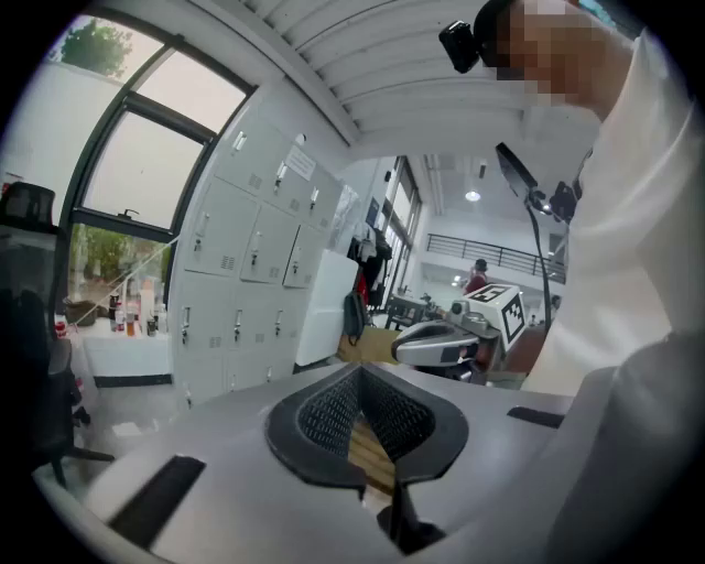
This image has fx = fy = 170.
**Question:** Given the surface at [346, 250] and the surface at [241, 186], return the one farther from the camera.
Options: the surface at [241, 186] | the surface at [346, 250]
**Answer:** the surface at [346, 250]

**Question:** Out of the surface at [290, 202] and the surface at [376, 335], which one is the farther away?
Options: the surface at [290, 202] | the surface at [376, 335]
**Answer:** the surface at [376, 335]

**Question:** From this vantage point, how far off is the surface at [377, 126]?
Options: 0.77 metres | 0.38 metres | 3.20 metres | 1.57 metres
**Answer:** 1.57 metres

